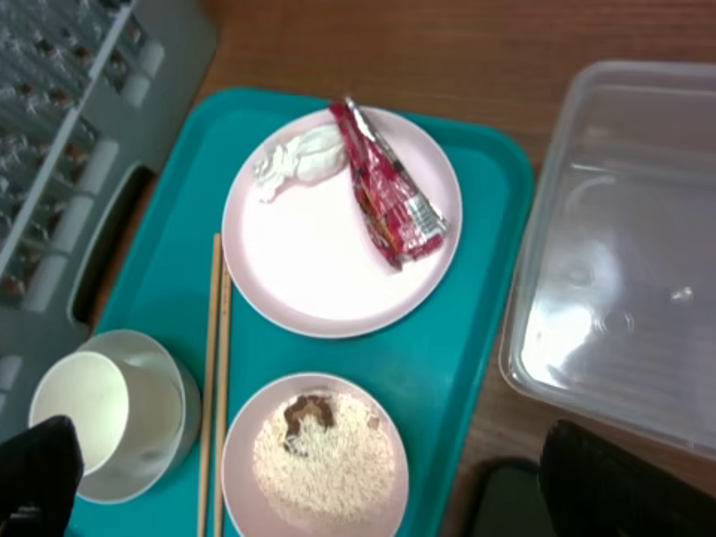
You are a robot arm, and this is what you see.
what is distance between pixel 458,203 and pixel 504,39
A) 70.6 cm
B) 33.7 cm
C) 16.1 cm
C)

Checking: how far is pixel 660,313 from my camera right now?
A) 32.9 cm
B) 143.8 cm
C) 68.7 cm
A)

Pixel 504,39 is how far from the camera?
A) 5.4 cm
B) 10.6 cm
C) 40.9 cm
D) 20.8 cm
C)

What's the depth of pixel 129,387 in this frame?
A) 8.8 cm
B) 29.2 cm
C) 16.0 cm
D) 53.0 cm
B)

In this picture, how far from the camera is pixel 300,325?
A) 25.3 cm
B) 12.4 cm
C) 36.0 cm
D) 17.7 cm
C)

If I'm looking through this camera, how far away is pixel 449,111?
A) 83.3 cm
B) 40.0 cm
C) 360.6 cm
D) 173.3 cm
B)

